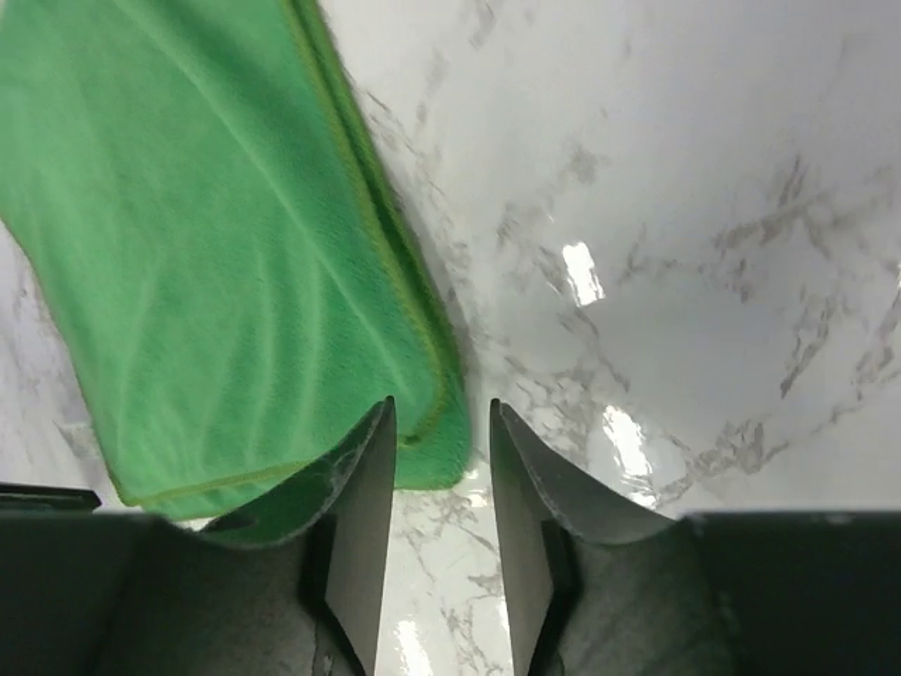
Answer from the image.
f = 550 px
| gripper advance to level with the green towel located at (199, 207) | 0.112 metres. |
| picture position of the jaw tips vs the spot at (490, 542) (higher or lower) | Higher. |
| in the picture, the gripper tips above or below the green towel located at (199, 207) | Below. |
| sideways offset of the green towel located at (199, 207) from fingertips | Left 0.102 metres. |
